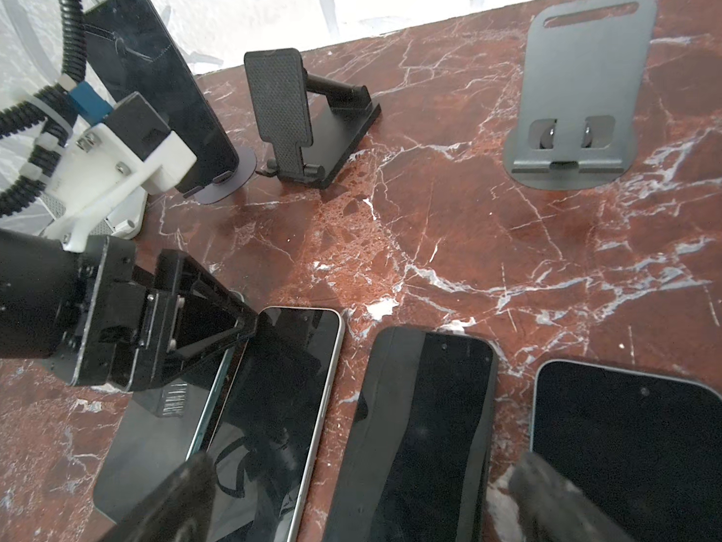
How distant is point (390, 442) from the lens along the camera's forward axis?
0.571ft

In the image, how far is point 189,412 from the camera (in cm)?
22.4

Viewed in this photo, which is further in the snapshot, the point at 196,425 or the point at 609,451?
the point at 196,425

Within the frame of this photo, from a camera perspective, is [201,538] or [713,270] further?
[713,270]

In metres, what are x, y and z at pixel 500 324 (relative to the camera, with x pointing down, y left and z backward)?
(0.030, -0.081, -0.194)

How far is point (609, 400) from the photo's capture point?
15.0 cm

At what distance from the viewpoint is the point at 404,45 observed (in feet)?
1.341

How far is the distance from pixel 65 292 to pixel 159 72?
0.221 m

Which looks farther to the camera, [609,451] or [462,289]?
[462,289]

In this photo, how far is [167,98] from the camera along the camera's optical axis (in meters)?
0.299

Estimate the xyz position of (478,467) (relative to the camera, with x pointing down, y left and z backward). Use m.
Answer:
(0.087, -0.055, -0.155)

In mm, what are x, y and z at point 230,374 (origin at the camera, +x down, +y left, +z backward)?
(69, 93, -234)

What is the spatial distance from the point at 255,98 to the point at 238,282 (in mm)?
153

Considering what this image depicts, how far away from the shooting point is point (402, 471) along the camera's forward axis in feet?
0.542

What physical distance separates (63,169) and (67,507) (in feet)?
0.702

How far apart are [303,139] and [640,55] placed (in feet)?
0.733

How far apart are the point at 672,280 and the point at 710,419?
2.73 inches

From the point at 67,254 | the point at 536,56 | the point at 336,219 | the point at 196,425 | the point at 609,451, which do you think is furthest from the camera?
the point at 336,219

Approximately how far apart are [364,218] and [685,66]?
0.258 m

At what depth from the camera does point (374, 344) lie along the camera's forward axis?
207 mm

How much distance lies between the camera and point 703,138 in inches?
8.40

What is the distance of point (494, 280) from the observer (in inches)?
8.23

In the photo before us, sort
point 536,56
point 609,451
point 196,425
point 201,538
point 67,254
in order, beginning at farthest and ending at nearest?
point 196,425 → point 536,56 → point 67,254 → point 609,451 → point 201,538
